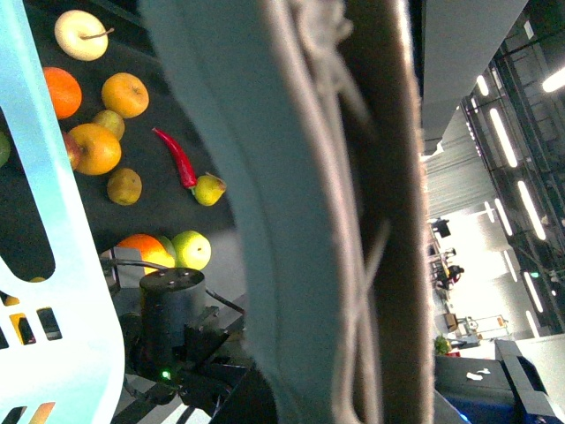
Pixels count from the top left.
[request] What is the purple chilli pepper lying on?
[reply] The chilli is red; it's on a dark surface.
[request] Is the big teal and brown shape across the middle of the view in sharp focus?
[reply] No, it is blurred, while things farther away look sharper.
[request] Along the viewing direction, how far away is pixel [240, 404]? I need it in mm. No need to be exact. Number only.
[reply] 79
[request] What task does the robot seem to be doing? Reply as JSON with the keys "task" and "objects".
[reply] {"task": "sorting or picking up produce", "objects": "fruit and vegetables"}
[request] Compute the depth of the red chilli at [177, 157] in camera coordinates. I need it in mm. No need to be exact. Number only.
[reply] 748
